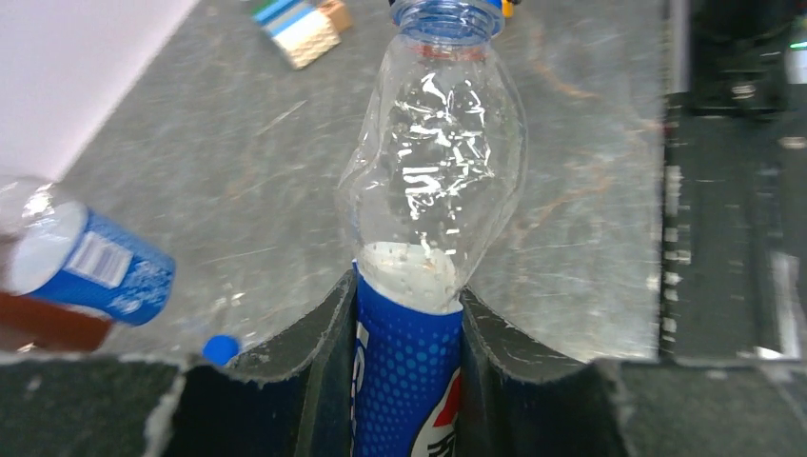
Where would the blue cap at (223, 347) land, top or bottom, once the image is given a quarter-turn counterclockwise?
bottom
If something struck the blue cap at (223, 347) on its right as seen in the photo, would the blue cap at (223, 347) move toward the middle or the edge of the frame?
the edge
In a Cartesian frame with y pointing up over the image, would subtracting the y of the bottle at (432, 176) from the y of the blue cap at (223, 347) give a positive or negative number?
negative
